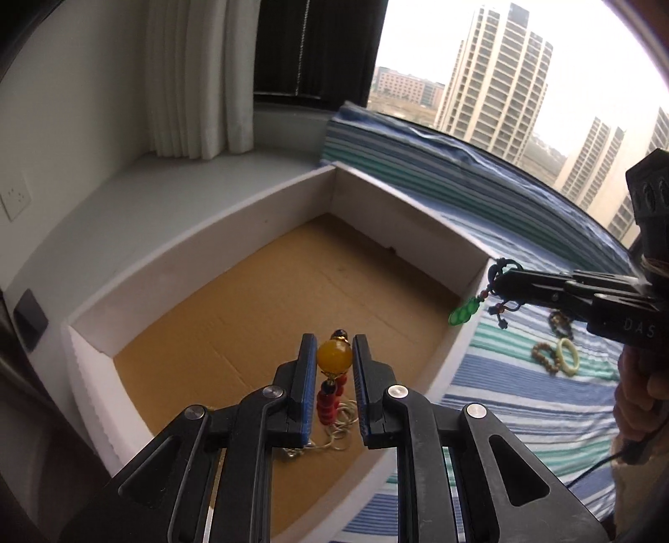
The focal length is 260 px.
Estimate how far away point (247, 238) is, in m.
0.348
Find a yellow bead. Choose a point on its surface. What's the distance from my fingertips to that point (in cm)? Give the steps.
Where the fingertips would meet: at (331, 343), depth ≈ 13.1 cm
Yellow bead: at (333, 355), depth ≈ 9.8 cm
Forward = object depth - fingertip depth = 9.8 - 13.1 = -3.3 cm
Right of the fingertips ≈ 0.1 cm
Down from the fingertips ≈ -0.4 cm
Straight-line distance = √(forward² + right² + down²) = √((-3.3)² + 0.1² + (-0.4)²) = 3.3 cm
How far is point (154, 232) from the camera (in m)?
0.393
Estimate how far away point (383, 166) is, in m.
0.583
